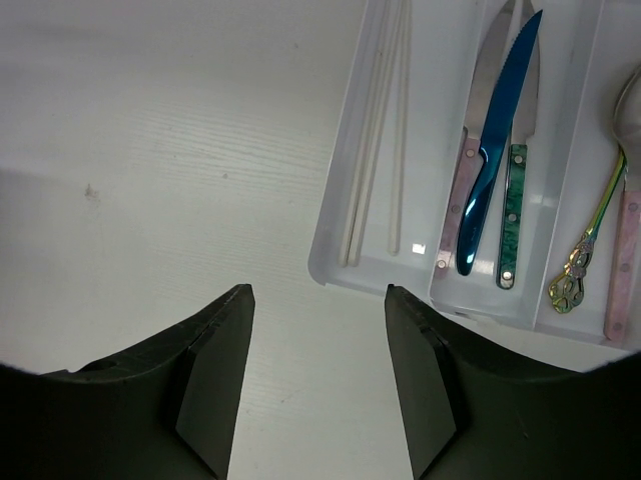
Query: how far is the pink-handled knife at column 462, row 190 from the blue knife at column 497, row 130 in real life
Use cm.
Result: Approximately 5.4cm.
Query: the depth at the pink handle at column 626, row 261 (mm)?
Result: Approximately 296mm.
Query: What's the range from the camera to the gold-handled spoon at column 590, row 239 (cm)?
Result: Approximately 30.3cm.
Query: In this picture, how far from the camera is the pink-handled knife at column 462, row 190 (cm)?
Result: Approximately 31.6cm.
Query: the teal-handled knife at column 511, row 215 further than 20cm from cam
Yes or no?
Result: Yes.
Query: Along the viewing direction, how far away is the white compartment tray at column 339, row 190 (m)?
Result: Approximately 0.340m.
